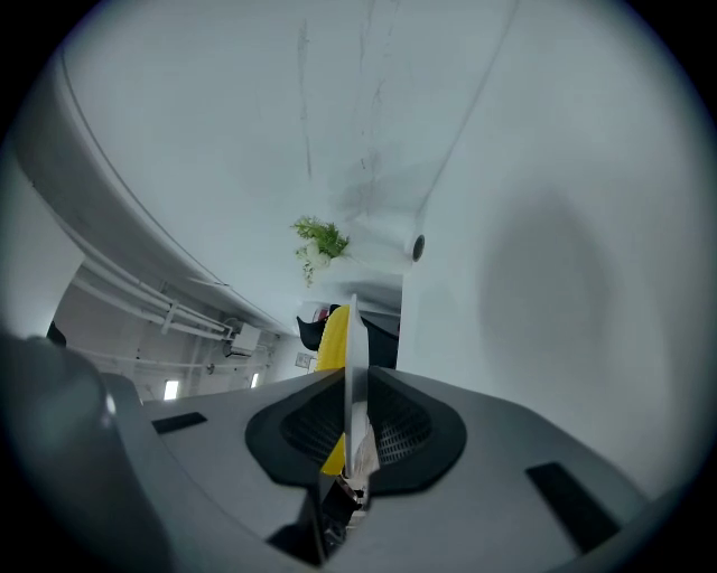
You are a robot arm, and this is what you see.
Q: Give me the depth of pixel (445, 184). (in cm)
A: 30.9
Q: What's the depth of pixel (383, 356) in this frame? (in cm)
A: 104.5
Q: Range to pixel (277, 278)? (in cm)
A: 107.9
